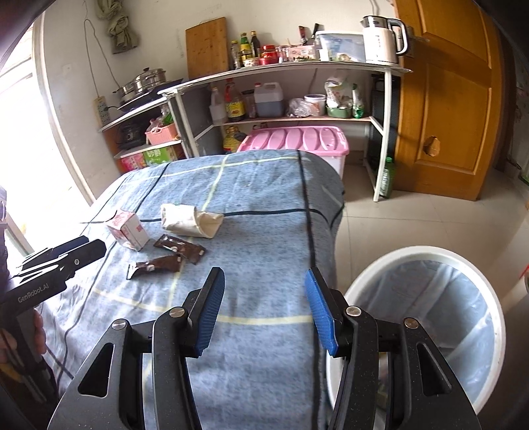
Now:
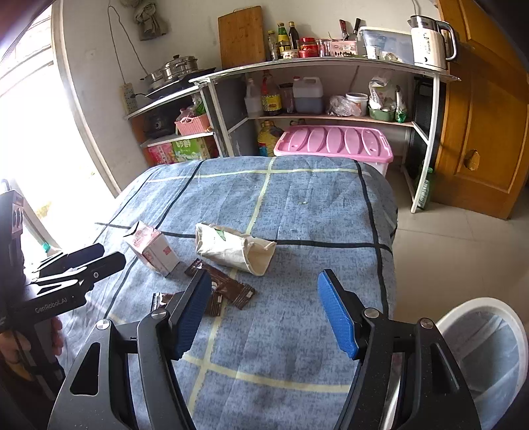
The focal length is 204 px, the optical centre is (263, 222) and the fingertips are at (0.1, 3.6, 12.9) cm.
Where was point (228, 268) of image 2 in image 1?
[186, 236]
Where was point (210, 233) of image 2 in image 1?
[171, 210]
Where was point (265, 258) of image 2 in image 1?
[214, 225]
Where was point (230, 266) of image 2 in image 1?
[188, 234]
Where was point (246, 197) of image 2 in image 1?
[203, 186]
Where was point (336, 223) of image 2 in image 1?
[272, 196]
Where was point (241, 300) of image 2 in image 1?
[195, 257]
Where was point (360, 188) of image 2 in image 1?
[297, 170]
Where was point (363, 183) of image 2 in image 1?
[301, 166]
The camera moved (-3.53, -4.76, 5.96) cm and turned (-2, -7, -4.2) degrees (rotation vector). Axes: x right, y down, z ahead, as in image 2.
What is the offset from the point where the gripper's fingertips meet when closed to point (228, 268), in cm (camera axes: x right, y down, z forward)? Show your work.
In image 1: (186, 236)
Lens distortion: small
Without the rotation = (186, 236) rotated by (2, 7, 4.2) degrees = (213, 224)
Shift in y = 224 - 268 = -44 px
Pixels from centre = 224 - 222 = 2 px
Depth = (focal length × move down - pixels from centre × move ahead) / shift = (204 × (-4.76) - 2 × 5.96) / (-44) = (-971.04 - 11.92) / (-44) = -982.96 / (-44) = 22.3 cm
Right of the camera = (x - centre x) × depth / focal length = (228 - 263) × 22.3 / 204 = -3.8 cm
Down from the camera = (y - centre y) × depth / focal length = (268 - 222) × 22.3 / 204 = 5.0 cm
Offset = (right, down, depth) - fingertips = (-3.8, 5.0, 22.3) - (0.1, 3.6, 12.9) = (-3.9, 1.4, 9.4) cm
Would the fingertips close on that exact spot? no
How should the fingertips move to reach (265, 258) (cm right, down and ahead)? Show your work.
In image 1: (214, 225)
Lens distortion: small
Without the rotation = (214, 225) rotated by (2, 7, 4.2) degrees = (240, 215)
Shift in y = 215 - 258 = -43 px
Pixels from centre = 215 - 222 = -7 px
Depth = (focal length × move down - pixels from centre × move ahead) / shift = (204 × (-4.76) - (-7) × 5.96) / (-43) = (-971.04 - (-41.72)) / (-43) = -929.32 / (-43) = 21.6 cm
Right of the camera = (x - centre x) × depth / focal length = (265 - 263) × 21.6 / 204 = 0.2 cm
Down from the camera = (y - centre y) × depth / focal length = (258 - 222) × 21.6 / 204 = 3.8 cm
Offset = (right, down, depth) - fingertips = (0.2, 3.8, 21.6) - (0.1, 3.6, 12.9) = (0.1, 0.2, 8.7) cm
Would the fingertips close on that exact spot? no
